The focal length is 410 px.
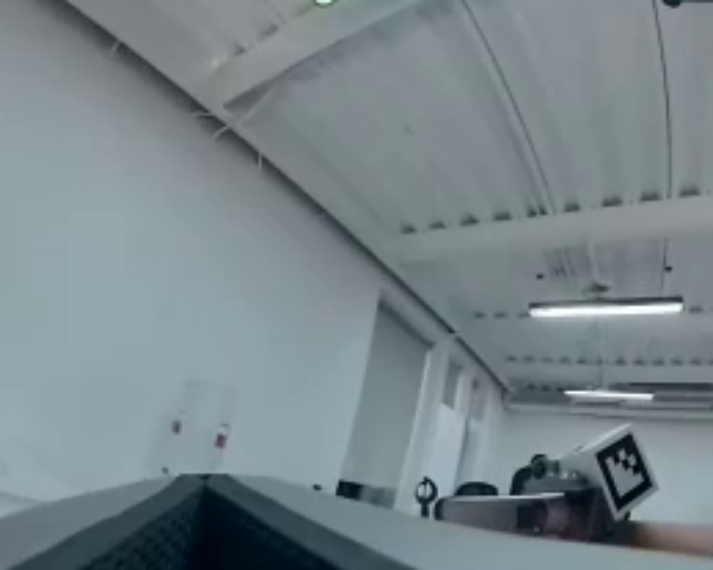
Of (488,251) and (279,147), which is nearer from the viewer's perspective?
(279,147)

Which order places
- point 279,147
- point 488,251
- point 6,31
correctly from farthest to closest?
point 488,251, point 279,147, point 6,31

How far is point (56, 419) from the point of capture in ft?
4.670

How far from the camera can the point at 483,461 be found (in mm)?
5394

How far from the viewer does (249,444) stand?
94.37 inches

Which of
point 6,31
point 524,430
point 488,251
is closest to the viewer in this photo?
point 6,31

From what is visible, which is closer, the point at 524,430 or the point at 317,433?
the point at 317,433

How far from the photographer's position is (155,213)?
6.351ft

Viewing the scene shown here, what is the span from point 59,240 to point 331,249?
6.752 feet

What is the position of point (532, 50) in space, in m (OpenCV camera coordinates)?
(0.765, -0.922, 1.626)

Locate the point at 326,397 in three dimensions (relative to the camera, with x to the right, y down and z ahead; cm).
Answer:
(-19.9, 83.3, 306.8)

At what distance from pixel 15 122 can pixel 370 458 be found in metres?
3.912

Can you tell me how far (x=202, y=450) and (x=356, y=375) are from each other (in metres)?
1.916

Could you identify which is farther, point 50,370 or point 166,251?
point 166,251

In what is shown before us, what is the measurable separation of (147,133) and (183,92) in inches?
16.04

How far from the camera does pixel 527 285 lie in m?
4.076

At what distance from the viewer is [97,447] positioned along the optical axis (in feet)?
5.186

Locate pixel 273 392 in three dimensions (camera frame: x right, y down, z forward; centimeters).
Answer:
(-50.3, 69.5, 260.5)

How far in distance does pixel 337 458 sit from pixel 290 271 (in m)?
1.515

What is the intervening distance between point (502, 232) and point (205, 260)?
213.6 cm

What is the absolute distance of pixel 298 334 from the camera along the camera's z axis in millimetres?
2843

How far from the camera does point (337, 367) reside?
10.504 ft

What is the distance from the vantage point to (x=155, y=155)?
76.77 inches
